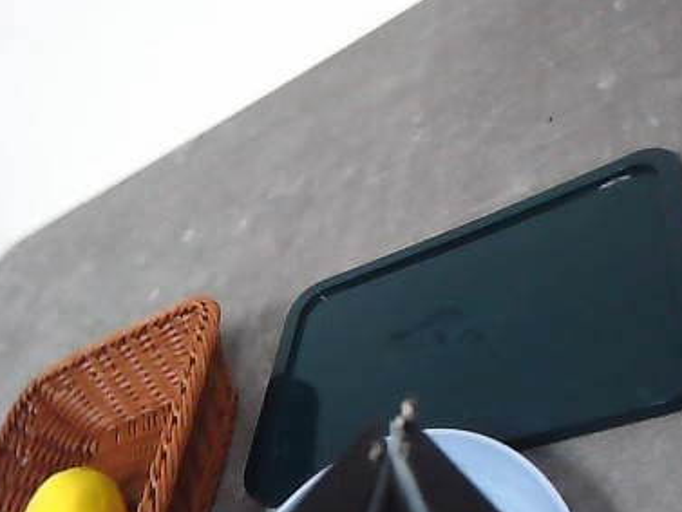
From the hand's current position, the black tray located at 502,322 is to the right.
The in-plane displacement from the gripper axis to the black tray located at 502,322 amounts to 58 millimetres right and 102 millimetres down.
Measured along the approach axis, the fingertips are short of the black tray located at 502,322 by 286 millimetres.
